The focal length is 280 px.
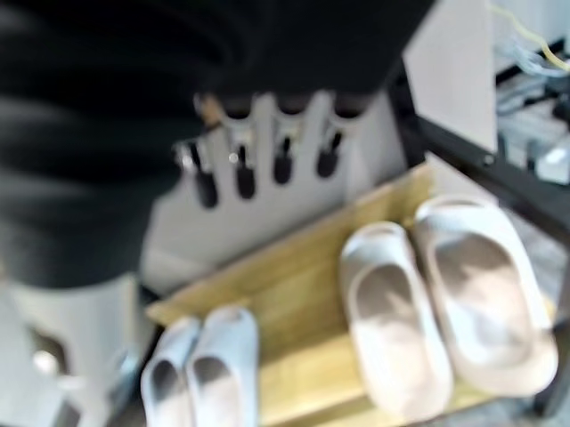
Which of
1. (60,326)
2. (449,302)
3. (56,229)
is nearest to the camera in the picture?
(56,229)

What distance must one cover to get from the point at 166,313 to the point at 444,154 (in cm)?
55.1

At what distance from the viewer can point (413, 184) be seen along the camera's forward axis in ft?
1.366

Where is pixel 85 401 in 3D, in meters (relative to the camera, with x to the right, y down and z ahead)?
(-0.094, 0.087, 0.141)

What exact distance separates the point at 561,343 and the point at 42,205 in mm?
373

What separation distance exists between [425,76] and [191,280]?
20.83 inches

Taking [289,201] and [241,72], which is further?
[289,201]

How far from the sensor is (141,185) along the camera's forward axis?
0.224 feet

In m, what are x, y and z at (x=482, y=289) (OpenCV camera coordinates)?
(0.226, 0.067, 0.302)

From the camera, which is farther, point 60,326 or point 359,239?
point 359,239

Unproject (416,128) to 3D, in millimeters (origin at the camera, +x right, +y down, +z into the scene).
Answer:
(171, -117, 334)

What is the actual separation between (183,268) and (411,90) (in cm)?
48.2

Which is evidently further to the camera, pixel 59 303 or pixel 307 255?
pixel 307 255

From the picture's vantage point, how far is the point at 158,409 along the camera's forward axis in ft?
1.395

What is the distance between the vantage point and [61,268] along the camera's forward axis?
0.077 metres

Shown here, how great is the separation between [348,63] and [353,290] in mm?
310

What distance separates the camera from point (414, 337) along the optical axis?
30.0cm

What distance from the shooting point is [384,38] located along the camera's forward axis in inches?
2.91

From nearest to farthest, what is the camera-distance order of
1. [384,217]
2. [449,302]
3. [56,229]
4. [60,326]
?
1. [56,229]
2. [60,326]
3. [449,302]
4. [384,217]

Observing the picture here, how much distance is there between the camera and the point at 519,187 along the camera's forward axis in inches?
8.51

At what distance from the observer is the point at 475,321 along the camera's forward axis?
0.284 meters

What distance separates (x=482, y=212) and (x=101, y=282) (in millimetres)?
389

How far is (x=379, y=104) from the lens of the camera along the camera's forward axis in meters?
0.386
